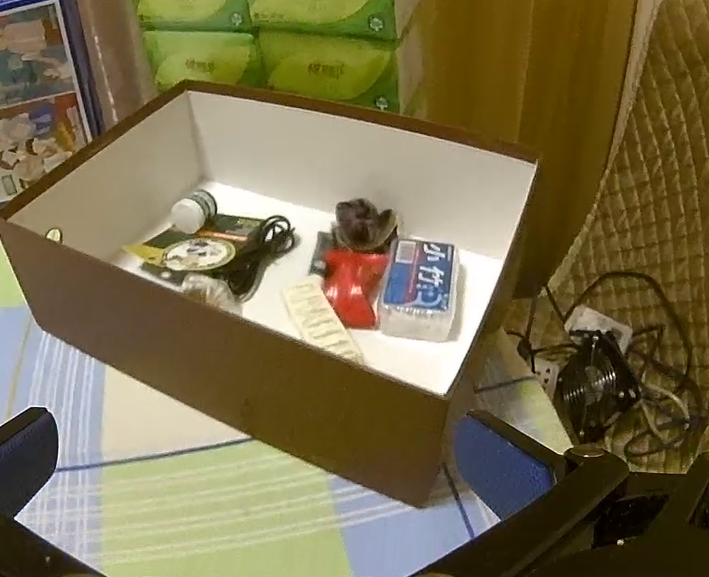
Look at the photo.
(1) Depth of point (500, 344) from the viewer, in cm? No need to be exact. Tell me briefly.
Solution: The distance between the lens and point (500, 344) is 47 cm.
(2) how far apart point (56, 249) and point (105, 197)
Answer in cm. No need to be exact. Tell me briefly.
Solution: The Euclidean distance from point (56, 249) to point (105, 197) measures 15 cm.
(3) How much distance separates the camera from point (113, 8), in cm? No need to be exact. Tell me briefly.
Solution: Point (113, 8) has a depth from the camera of 132 cm.
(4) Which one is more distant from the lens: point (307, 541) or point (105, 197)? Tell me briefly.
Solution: From the camera's viewpoint, the farther of point (307, 541) and point (105, 197) is point (105, 197).
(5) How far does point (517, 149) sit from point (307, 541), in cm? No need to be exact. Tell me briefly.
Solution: Point (307, 541) and point (517, 149) sit about 32 cm from each other.
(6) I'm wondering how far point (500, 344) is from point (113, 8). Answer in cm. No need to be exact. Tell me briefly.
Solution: Point (113, 8) and point (500, 344) are 134 cm apart.
